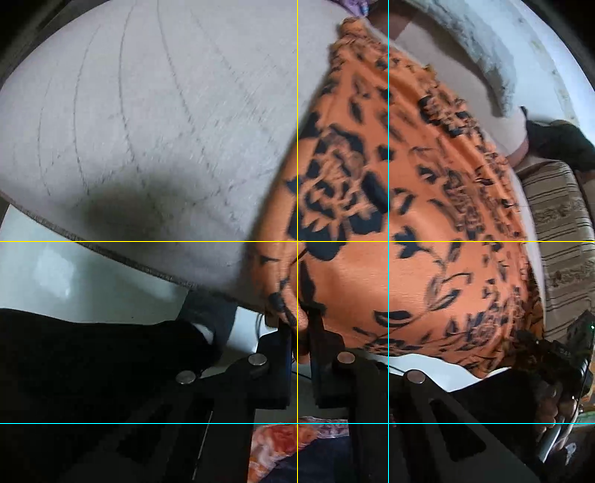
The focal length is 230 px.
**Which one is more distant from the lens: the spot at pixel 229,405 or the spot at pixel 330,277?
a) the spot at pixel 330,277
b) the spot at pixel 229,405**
a

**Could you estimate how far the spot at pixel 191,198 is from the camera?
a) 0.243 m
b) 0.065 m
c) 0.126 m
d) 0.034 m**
c

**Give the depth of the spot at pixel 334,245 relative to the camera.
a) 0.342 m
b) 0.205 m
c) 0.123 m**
c

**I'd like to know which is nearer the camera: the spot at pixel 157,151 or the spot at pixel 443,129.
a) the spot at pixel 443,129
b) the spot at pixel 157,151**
b

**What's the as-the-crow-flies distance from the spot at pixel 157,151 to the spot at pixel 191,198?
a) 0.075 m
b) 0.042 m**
b

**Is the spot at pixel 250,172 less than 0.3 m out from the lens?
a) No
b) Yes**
b

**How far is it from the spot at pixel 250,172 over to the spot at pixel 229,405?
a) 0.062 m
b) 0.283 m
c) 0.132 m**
c

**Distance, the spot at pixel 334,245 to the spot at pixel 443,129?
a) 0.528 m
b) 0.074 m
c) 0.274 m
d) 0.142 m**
c

